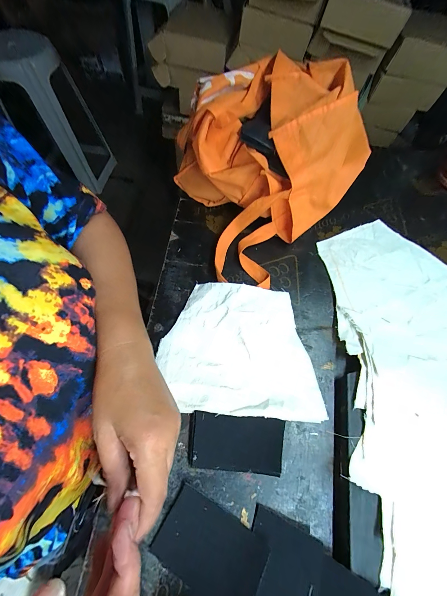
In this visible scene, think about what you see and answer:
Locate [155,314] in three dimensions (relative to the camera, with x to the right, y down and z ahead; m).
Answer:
(-0.098, 0.024, 0.352)

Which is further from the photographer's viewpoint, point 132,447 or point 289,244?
point 289,244

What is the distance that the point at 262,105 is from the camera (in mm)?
361

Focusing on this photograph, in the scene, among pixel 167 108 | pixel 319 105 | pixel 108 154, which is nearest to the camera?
pixel 319 105

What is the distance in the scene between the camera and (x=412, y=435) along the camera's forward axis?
0.277m

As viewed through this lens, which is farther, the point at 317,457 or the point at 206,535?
the point at 317,457

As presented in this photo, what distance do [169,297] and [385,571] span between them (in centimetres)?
37.7

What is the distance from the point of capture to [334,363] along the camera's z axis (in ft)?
1.115

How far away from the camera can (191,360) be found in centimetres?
31.5

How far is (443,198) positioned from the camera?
49.3cm

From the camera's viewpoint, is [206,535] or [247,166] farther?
[247,166]

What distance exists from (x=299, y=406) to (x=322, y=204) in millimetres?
290

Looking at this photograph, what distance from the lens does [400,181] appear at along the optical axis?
20.82 inches

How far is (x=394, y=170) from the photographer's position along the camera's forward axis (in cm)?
52.6

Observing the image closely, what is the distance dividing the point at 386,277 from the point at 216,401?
32.8 centimetres

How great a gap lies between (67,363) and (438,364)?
0.446 metres

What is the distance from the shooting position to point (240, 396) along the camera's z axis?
0.977 feet

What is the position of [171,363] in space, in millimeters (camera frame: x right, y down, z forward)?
(-66, 84, 311)

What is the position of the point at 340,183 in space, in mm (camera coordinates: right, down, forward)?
(173, -168, 357)

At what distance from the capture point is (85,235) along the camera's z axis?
29.1 centimetres

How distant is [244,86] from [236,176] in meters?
0.146

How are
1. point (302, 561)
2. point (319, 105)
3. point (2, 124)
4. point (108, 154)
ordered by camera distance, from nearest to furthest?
point (2, 124), point (302, 561), point (319, 105), point (108, 154)

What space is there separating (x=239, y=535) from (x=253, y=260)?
1.131 ft
